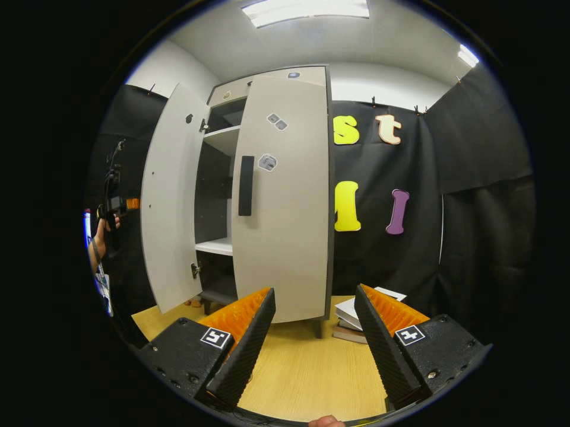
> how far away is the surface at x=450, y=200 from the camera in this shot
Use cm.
71.3cm
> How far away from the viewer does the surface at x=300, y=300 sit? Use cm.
41.2cm
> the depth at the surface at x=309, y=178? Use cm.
42.5cm
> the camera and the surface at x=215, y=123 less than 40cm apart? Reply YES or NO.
NO
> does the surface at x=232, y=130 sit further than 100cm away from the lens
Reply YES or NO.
NO
